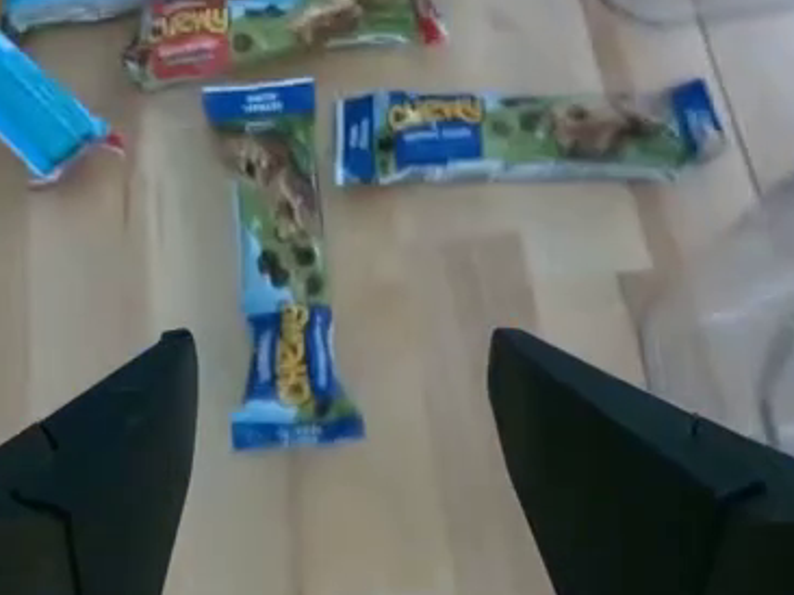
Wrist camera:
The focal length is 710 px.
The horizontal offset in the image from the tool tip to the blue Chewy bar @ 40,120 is 102 millimeters left.
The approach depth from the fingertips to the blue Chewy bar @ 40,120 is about 157 millimeters.
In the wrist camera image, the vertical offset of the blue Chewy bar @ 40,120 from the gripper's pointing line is 9 millimeters up.
